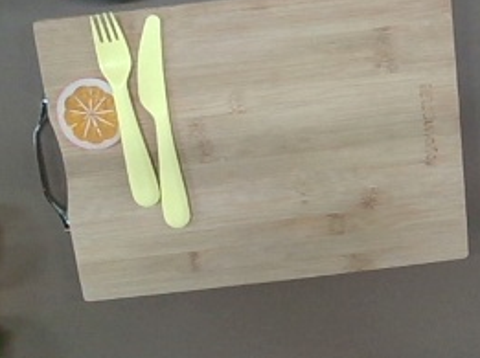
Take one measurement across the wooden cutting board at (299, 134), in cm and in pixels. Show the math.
True size ≈ 32.0 cm
Endpoints: (64, 160), (458, 117)
Size in pixels = sqrt((458 - 64)^2 + (160 - 117)^2) = 396 px
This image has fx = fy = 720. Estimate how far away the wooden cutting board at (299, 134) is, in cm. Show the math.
Distance from the camera = focal length * true size / size in pixels = 720 * 32.0 / 396 = 58.2 cm
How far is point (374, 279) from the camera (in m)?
0.616
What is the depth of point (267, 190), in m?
0.584
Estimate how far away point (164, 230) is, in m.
0.585
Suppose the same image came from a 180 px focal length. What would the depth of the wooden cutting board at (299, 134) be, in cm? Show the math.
Distance from the camera = focal length * true size / size in pixels = 180 * 32.0 / 396 = 14.5 cm
